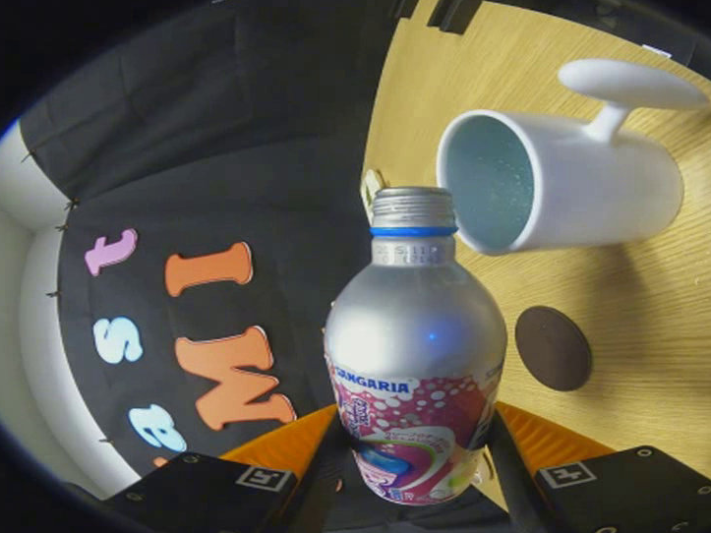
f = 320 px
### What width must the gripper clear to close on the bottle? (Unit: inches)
About 2.3 inches.

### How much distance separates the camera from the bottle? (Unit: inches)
About 3.5 inches.

